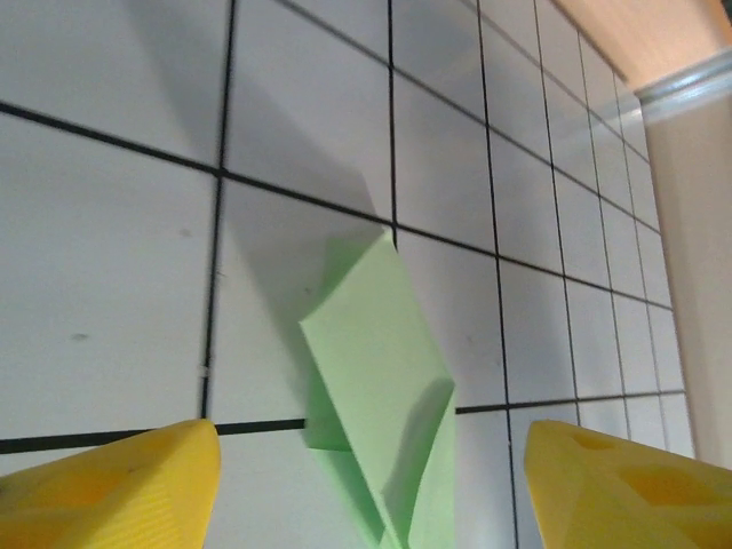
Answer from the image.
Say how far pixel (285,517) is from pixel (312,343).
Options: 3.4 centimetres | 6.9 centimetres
6.9 centimetres
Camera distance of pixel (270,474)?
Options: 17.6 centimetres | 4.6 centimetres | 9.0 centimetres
17.6 centimetres
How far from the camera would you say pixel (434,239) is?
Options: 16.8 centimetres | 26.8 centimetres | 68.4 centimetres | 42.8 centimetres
26.8 centimetres
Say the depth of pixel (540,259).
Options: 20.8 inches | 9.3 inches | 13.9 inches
13.9 inches
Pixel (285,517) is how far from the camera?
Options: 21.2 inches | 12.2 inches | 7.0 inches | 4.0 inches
7.0 inches
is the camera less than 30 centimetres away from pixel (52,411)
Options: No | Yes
Yes
